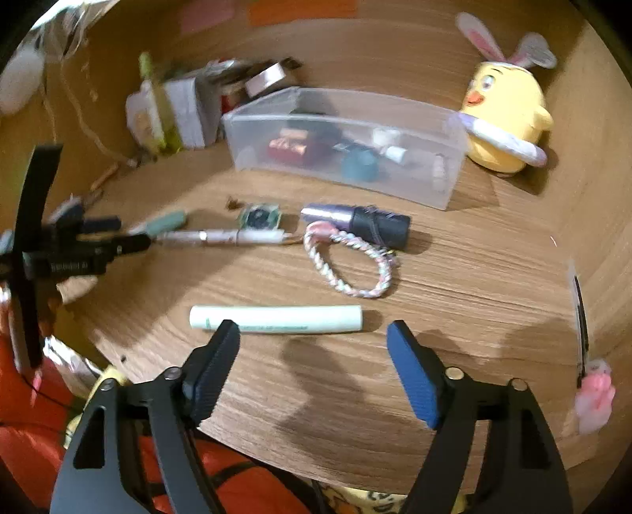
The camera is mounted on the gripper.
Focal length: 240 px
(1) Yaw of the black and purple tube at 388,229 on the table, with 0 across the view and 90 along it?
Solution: 25°.
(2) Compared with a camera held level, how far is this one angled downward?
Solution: 48°.
